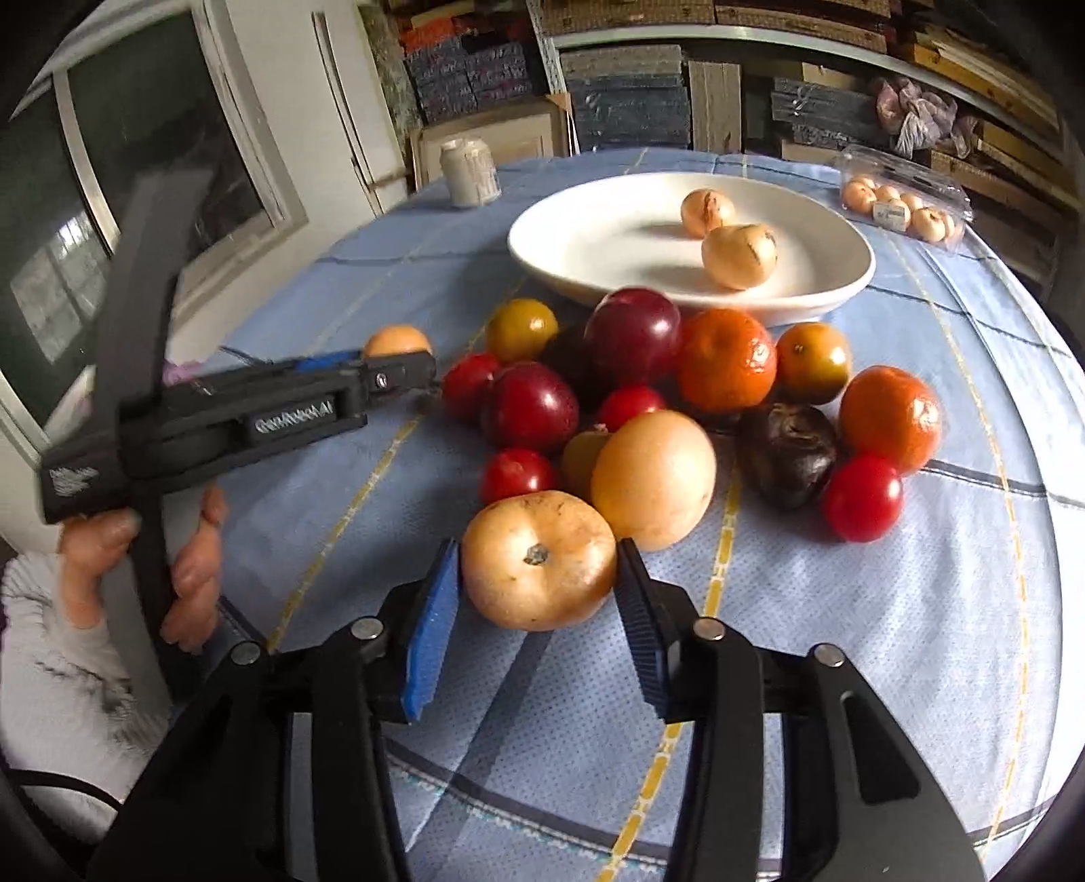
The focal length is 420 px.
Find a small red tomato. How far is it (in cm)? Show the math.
Pixel: (514, 473)
Edge pixels: (482, 481), (551, 464)
Apparent span = sqrt((551 - 482)^2 + (481 - 464)^2) = 71 px
Physical span: about 2.5 cm
Depth = focal length * physical span / apparent span = 420 * 2.5 / 71 = 14.8 cm
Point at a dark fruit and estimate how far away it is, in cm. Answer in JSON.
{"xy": [785, 445], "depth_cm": 13.1}
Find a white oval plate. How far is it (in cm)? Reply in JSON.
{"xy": [608, 234], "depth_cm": 30.0}
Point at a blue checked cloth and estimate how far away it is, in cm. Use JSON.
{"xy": [521, 776], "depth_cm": 9.7}
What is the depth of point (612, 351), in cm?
14.8
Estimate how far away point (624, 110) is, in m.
0.998
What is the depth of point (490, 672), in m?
0.122
